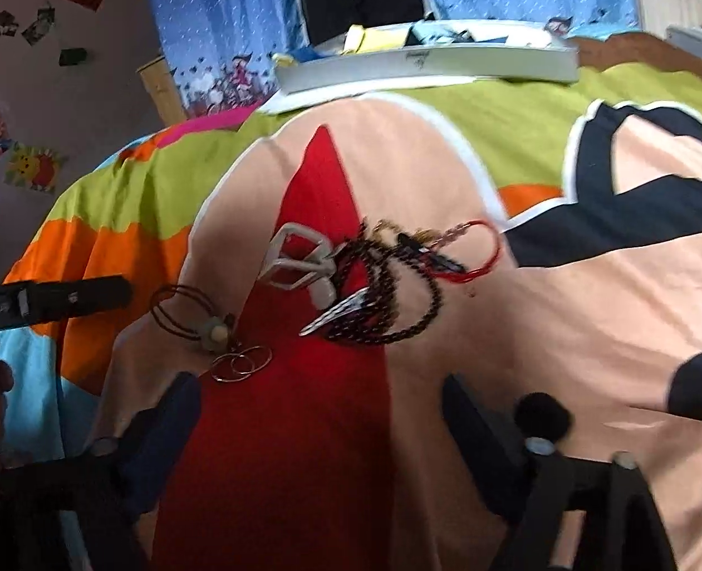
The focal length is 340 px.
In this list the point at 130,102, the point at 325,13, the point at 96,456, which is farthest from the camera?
the point at 130,102

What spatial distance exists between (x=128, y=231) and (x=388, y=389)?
1.109ft

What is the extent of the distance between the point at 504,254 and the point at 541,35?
1.392ft

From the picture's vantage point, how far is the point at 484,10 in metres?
0.668

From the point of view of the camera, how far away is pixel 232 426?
16.2cm

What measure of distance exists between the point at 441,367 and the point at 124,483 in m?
0.162

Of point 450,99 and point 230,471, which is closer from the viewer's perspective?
point 230,471

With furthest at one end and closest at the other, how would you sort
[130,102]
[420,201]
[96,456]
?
[130,102], [420,201], [96,456]

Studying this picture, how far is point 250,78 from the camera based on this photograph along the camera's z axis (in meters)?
1.017

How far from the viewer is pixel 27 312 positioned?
93mm

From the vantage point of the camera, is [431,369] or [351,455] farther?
[431,369]

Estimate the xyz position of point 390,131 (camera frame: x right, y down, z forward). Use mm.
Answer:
(36, -133, 277)

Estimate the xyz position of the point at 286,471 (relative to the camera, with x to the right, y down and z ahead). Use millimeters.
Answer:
(-29, 87, 142)

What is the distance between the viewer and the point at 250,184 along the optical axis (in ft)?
0.963

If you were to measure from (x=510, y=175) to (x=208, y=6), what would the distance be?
1.239 meters

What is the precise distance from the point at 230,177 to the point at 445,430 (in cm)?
28.2

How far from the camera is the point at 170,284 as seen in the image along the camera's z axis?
27.9cm

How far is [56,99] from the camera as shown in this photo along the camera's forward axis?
4.092 ft

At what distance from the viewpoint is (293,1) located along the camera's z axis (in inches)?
30.44

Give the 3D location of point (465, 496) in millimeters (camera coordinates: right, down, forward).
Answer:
(49, 85, 115)

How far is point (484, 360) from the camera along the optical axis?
16.9 cm

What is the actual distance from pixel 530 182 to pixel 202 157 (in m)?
0.349
